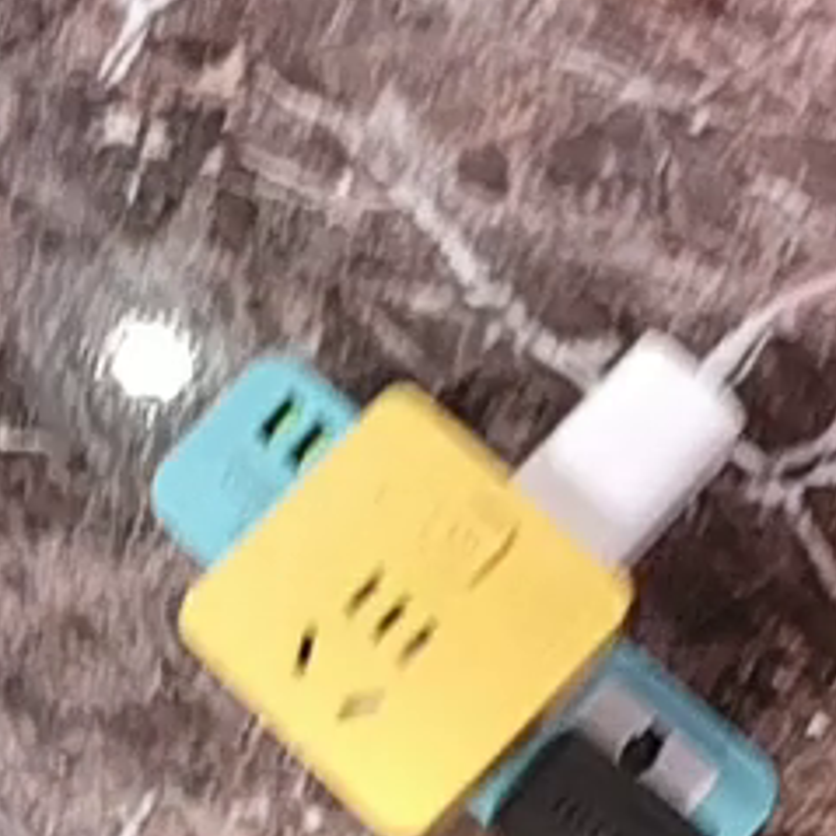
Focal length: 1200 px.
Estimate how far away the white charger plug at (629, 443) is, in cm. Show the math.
Physical span ≈ 2.8 cm
Endpoints: (585, 401), (691, 502)
Apparent span = √((691 − 585)² + (502 − 401)²) = 146 px
Distance from the camera = focal length × physical span / apparent span = 1200 × 2.8 / 146 = 23.0 cm
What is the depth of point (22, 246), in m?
0.339
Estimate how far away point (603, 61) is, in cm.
32.8
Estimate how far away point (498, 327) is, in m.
0.312
